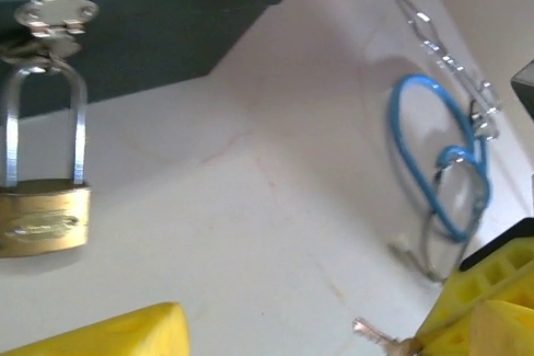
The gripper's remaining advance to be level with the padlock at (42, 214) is 60 millimeters.
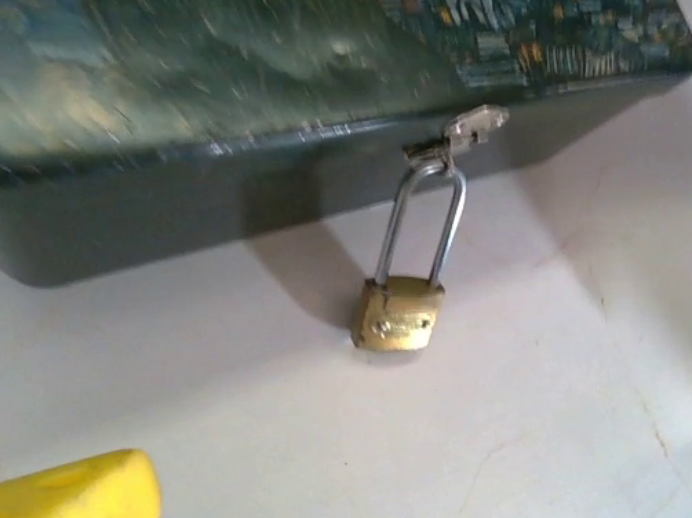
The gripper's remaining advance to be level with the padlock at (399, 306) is 98 millimeters.
